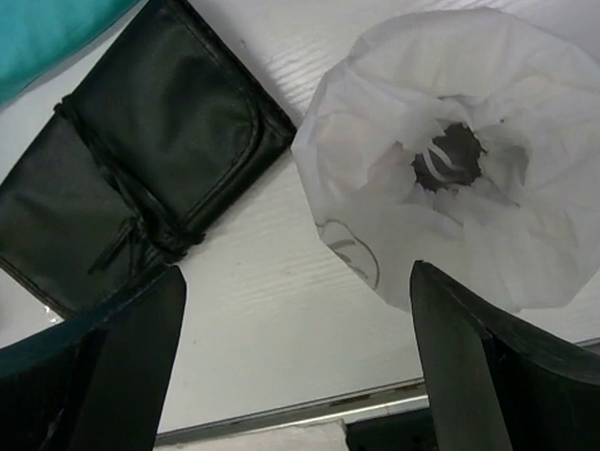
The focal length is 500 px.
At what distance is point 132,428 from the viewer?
108 mm

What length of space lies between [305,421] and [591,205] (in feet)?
0.87

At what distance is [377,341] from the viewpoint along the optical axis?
332 millimetres

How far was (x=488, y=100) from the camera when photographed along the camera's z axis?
0.18 meters

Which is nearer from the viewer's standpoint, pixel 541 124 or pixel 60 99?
pixel 541 124

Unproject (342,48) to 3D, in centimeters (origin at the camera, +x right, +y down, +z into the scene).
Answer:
(2.5, -10.1, 28.2)

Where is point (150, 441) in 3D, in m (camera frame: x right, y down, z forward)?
(-0.035, 0.051, 0.121)

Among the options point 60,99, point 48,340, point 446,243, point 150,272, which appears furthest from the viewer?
point 60,99

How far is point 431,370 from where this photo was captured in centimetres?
12.5

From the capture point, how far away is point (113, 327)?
0.10 m

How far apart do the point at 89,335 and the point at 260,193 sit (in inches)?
9.25

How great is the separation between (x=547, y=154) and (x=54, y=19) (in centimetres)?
28.8

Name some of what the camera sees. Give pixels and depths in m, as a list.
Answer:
- white bag [476, 156]: 0.189 m

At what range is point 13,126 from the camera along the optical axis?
361 mm

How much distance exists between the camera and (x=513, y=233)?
0.18m

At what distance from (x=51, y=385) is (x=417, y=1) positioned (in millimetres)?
259

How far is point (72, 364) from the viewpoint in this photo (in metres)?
0.08

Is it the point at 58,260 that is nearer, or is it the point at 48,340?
the point at 48,340
